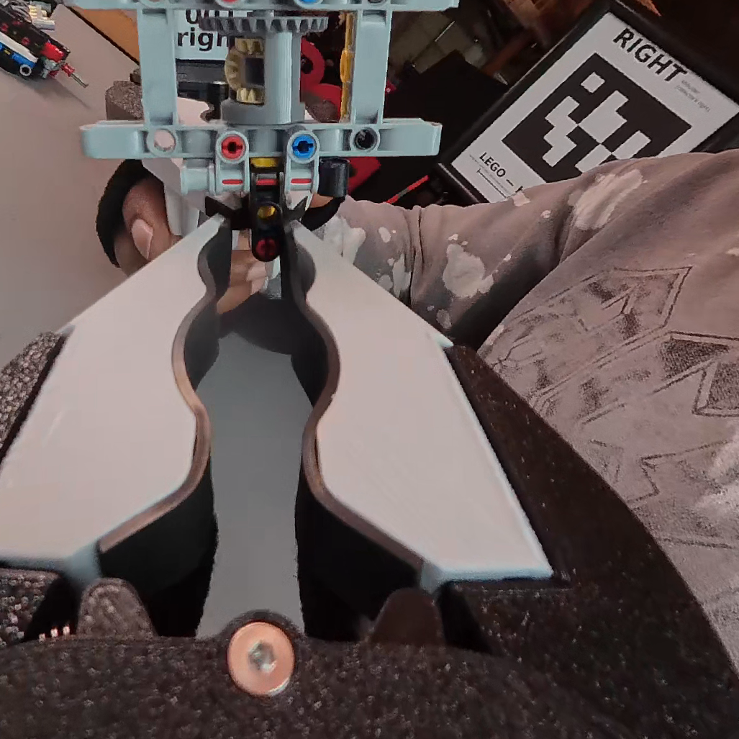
Which of the spot at pixel (623, 350) or the spot at pixel (445, 499) is the shorter distance from the camera?
A. the spot at pixel (623, 350) B. the spot at pixel (445, 499)
Answer: B. the spot at pixel (445, 499)
what's the gap in depth from the spot at pixel (496, 489) to the spot at pixel (727, 404)
A. 14.2 in B. 8.1 in
Answer: B. 8.1 in
camera to the spot at pixel (404, 655) distance pls
A. 2.3 in B. 1.2 in C. 0.3 in D. 0.6 in
Answer: A. 2.3 in
Guess how far the spot at pixel (301, 247) is from the lens.
A. 2.7 in B. 4.7 in
Answer: B. 4.7 in
What's the z-distance of the spot at pixel (635, 154) from the camera?
A. 3.5 in B. 7.1 in C. 30.1 in D. 14.6 in
Answer: C. 30.1 in
